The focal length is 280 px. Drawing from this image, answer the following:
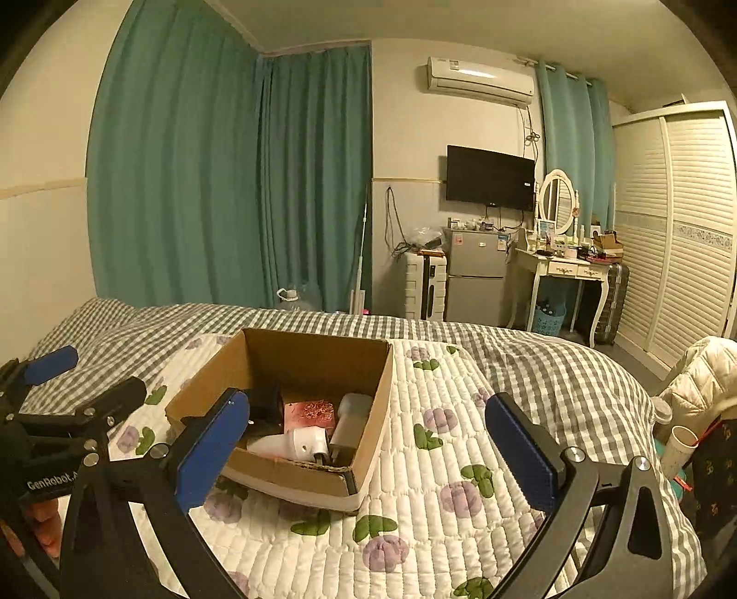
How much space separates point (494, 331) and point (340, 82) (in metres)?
2.250

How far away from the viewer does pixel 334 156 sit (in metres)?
1.965

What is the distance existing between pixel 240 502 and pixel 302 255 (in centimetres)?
211.8

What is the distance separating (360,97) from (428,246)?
1.332 meters

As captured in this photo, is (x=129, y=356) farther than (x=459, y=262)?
No

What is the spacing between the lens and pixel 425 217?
6.551 ft

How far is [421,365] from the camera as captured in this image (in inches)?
17.84

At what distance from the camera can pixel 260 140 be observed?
186.9 cm

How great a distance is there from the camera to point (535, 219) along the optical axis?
1.808m

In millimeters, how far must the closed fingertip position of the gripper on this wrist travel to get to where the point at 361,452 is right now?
117

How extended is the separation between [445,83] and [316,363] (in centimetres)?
219.5

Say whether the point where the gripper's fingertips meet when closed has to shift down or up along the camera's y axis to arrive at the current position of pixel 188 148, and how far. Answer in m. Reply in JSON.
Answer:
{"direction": "up", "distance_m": 0.883}

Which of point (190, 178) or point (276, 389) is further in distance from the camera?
point (190, 178)

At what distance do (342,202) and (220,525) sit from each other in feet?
7.037

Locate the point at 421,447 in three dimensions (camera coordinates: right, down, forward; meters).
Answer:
(0.063, 0.164, 0.308)

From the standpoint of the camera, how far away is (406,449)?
310 mm

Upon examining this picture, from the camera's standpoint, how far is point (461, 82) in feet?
4.963

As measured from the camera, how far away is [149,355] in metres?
0.381

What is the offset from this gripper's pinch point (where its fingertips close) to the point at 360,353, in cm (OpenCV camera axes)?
(-1.0, 1.8, 22.5)

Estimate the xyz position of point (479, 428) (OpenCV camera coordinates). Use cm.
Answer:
(13.7, 14.7, 30.9)

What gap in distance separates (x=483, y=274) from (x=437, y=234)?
0.399m

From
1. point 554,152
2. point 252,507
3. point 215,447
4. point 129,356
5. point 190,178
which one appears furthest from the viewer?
point 554,152

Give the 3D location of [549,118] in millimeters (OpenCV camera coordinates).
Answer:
(1465, -1542, 1548)

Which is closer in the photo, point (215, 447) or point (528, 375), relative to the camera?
point (215, 447)

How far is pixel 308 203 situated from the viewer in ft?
6.791

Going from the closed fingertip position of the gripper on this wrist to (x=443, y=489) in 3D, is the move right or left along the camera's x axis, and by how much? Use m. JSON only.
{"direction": "right", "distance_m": 0.078}

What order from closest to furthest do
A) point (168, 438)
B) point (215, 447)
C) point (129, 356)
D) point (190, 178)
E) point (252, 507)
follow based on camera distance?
point (215, 447) < point (252, 507) < point (168, 438) < point (129, 356) < point (190, 178)
